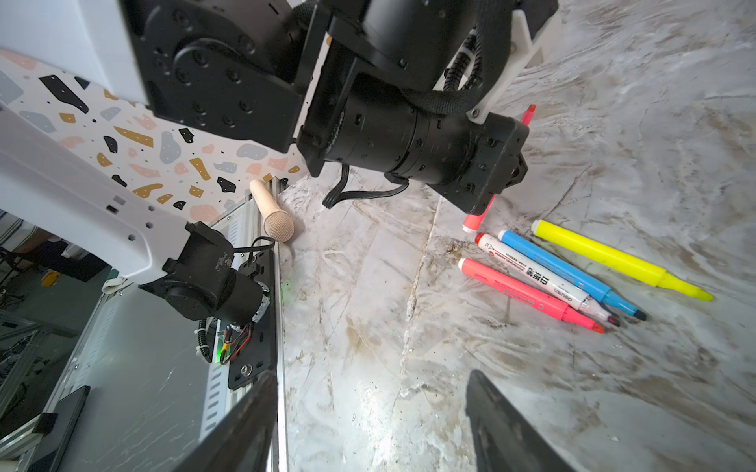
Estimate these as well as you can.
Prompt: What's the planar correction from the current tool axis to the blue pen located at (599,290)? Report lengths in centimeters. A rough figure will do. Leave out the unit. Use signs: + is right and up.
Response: (18, -5)

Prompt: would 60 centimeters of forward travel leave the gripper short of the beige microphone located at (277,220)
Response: no

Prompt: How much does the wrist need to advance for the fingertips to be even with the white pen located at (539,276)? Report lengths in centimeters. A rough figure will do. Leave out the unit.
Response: 13

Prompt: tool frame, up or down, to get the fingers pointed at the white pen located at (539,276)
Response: down

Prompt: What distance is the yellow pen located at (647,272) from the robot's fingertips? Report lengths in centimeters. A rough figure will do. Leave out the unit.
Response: 24

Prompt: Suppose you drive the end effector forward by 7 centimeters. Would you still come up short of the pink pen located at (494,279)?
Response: yes

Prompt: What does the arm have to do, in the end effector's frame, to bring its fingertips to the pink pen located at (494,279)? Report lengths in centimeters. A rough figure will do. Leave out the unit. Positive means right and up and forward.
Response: (12, -6, 15)

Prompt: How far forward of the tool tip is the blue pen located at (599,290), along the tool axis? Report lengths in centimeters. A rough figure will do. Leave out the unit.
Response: 11

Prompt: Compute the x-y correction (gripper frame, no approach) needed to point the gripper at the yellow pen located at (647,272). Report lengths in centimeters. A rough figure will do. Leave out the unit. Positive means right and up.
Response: (21, -3)

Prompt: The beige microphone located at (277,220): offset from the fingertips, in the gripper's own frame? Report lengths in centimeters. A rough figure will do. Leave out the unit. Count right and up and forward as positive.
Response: (-16, -9, 34)

